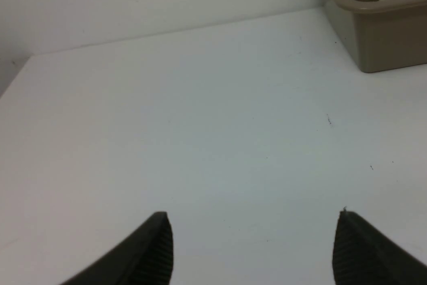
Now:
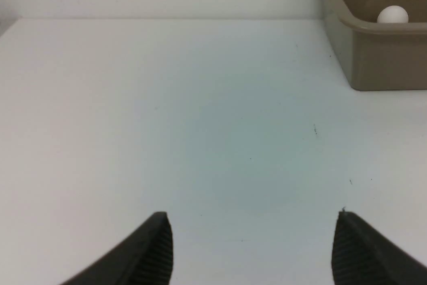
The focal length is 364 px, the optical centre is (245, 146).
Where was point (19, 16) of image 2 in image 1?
[31, 53]
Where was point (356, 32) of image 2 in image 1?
[356, 14]
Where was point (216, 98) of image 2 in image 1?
[226, 102]
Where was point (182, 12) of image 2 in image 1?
[183, 24]
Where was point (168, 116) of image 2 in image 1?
[181, 127]
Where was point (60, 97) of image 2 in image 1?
[78, 125]
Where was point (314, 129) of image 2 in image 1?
[328, 119]
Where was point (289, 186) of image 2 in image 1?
[309, 180]
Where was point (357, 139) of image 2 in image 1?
[373, 123]
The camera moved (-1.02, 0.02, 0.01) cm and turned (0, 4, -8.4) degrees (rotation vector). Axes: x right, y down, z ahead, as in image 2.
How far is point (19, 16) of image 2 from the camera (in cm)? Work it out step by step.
Match in image 1: (31, 53)
Lens distortion: small
Without the rotation = (31, 53) rotated by (0, -4, 8.4) degrees = (12, 15)
Disparity in x = 12 - 19 = -7 px, too small to triangulate
Depth by eye ≈ 55.0 cm
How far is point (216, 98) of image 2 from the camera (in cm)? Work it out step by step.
Match in image 1: (226, 102)
Lens distortion: small
Without the rotation = (226, 102) rotated by (0, -4, 8.4) degrees = (207, 98)
Disparity in x = 207 - 216 = -9 px, too small to triangulate
Depth by eye ≈ 41.0 cm
